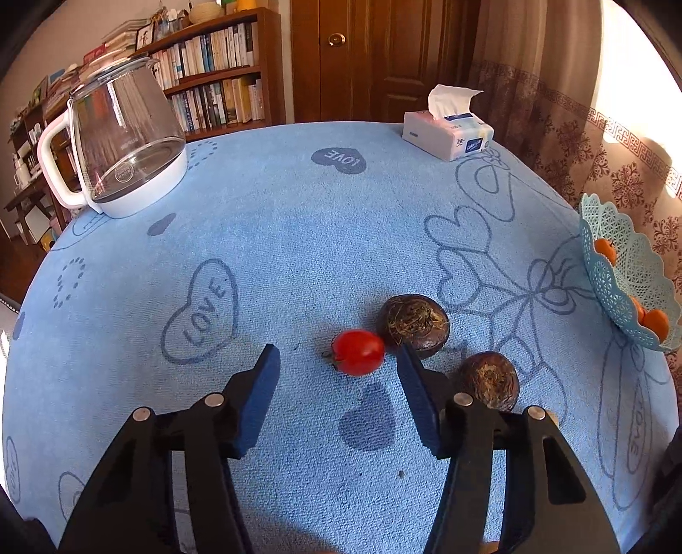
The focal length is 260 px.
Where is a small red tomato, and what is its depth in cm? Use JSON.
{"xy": [356, 349], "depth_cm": 12.8}
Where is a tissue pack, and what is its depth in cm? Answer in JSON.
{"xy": [451, 137], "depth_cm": 28.2}
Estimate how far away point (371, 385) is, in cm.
13.7
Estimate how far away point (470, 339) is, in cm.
15.3
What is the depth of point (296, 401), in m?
0.130
